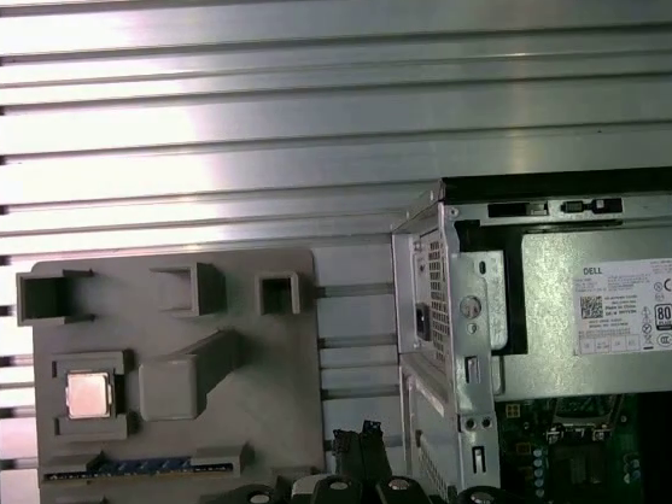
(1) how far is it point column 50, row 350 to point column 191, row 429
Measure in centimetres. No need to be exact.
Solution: 13 centimetres
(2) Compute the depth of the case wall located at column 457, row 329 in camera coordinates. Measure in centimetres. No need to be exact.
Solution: 20 centimetres
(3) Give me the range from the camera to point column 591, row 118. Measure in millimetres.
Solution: 389 millimetres
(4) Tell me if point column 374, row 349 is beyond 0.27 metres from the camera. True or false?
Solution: True
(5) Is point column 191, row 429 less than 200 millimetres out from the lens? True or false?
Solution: False
